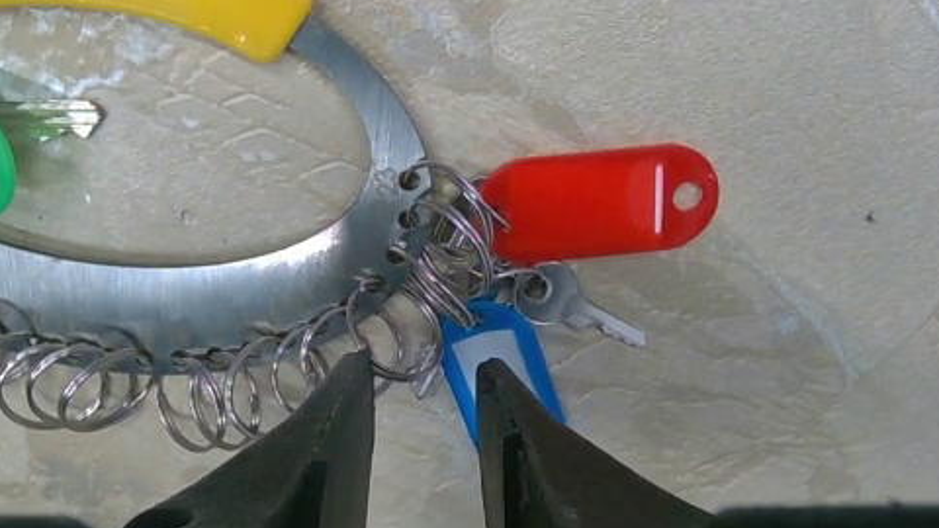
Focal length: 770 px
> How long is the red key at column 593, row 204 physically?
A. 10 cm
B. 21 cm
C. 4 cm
C. 4 cm
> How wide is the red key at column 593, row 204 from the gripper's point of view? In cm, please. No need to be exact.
2 cm.
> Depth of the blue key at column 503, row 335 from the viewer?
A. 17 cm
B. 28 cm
A. 17 cm
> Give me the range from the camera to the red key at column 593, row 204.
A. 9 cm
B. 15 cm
B. 15 cm
